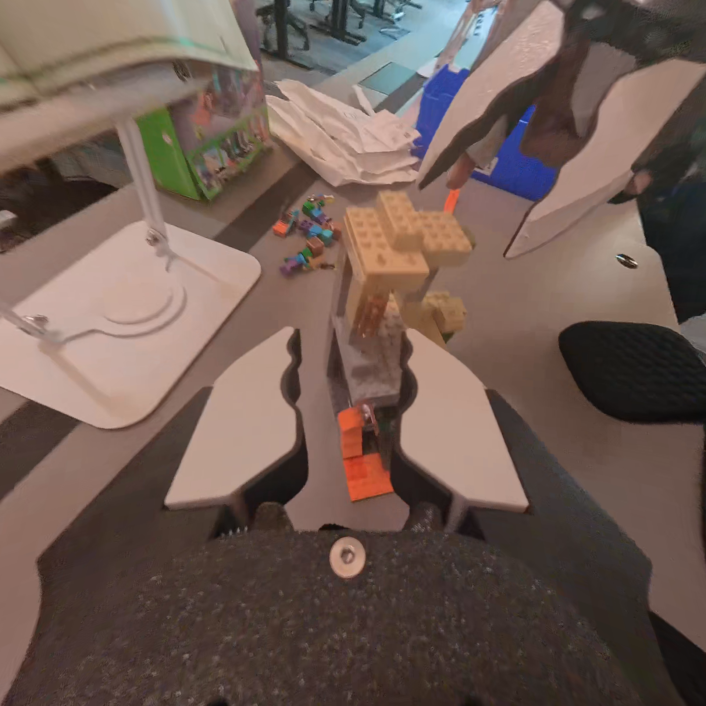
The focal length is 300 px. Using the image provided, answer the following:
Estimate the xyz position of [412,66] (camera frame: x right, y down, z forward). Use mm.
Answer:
(176, -850, 877)

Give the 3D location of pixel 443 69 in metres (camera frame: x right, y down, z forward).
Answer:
(0.174, -0.548, 0.572)

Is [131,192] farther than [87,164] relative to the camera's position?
No

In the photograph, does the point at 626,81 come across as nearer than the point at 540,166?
Yes

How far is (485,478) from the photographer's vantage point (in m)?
0.066

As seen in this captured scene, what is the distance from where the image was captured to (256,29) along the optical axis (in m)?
0.376

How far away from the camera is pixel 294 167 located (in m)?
0.472

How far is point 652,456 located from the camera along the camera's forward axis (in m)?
0.303

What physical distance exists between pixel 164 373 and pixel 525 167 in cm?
61.8

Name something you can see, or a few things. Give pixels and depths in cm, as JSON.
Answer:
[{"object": "lego build", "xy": [385, 244], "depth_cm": 14.7}, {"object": "green box", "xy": [214, 141], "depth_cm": 37.2}]

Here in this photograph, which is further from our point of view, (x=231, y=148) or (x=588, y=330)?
(x=231, y=148)

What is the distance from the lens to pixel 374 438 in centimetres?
26.0

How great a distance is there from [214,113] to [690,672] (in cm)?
66.0

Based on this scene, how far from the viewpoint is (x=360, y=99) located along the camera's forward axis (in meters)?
0.643

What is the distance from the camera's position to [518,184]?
0.527 meters

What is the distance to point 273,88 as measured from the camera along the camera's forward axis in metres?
2.287

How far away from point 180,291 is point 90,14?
19.8 cm

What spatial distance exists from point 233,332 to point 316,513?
0.185 meters
